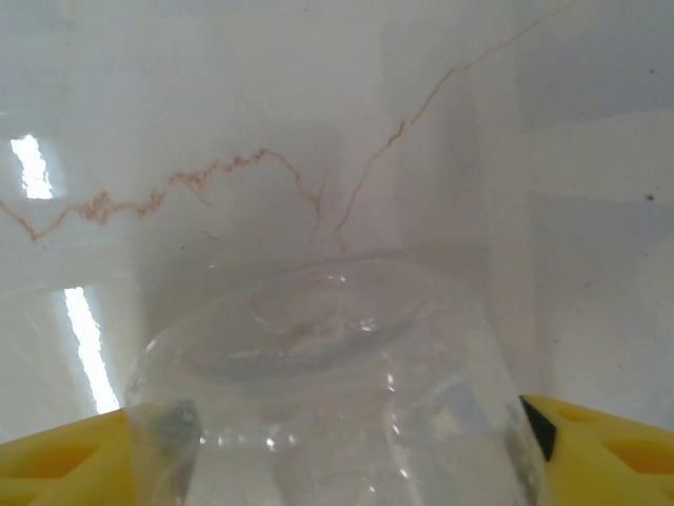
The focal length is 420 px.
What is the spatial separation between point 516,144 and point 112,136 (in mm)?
95

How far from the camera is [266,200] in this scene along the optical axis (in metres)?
0.098

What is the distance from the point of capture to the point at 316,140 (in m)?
0.096

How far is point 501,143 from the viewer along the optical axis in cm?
10.3

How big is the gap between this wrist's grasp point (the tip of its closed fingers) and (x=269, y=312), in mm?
28

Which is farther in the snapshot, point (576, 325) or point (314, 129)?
point (576, 325)

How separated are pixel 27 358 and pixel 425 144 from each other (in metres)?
0.108

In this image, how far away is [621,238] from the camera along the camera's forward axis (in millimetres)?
113

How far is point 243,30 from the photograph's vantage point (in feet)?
0.293

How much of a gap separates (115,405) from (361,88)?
0.320ft

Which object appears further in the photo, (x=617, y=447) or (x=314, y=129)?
(x=314, y=129)

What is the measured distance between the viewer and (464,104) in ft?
0.327

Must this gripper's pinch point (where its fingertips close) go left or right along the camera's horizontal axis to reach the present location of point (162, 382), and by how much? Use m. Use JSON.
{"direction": "left", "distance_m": 0.042}

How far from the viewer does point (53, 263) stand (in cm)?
9.3

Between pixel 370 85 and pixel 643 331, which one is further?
pixel 643 331

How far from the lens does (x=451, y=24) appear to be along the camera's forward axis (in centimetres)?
9.5

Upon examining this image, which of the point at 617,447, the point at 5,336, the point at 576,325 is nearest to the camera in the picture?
the point at 617,447

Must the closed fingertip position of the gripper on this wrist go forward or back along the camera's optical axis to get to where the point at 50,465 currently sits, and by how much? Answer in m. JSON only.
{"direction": "back", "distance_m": 0.033}

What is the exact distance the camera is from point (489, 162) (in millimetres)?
103

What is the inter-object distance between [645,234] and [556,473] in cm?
7.6

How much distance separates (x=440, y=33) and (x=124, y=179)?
7.9cm

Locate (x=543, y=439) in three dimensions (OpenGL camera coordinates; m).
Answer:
(0.039, -0.035, -0.077)

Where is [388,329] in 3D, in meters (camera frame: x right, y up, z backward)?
(0.012, -0.019, -0.102)

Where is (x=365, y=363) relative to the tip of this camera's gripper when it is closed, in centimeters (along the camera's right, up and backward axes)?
(0.5, 0.9, -0.4)

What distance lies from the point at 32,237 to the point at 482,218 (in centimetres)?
10.7

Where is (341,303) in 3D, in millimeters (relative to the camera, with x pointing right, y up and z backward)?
(1, -12, -102)

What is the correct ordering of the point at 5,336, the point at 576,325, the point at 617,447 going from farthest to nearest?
the point at 576,325 > the point at 5,336 > the point at 617,447
